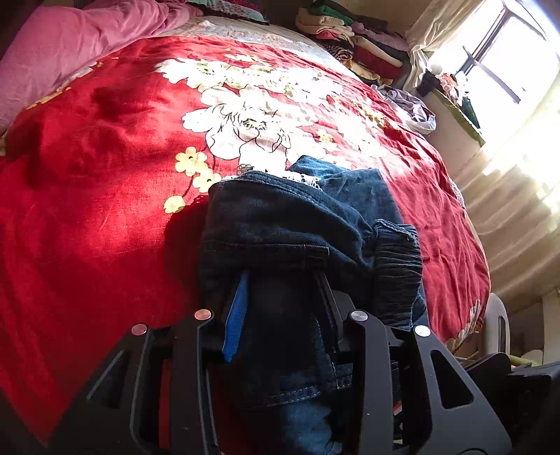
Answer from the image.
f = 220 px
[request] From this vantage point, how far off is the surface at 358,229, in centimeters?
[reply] 13.3 cm
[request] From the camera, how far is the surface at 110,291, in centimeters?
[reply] 9.7 cm
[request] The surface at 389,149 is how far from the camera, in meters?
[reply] 0.348 m
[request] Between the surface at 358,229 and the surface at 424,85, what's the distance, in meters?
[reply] 2.084 m
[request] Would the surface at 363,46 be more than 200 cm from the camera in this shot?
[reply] no
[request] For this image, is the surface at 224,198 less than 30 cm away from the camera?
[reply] yes
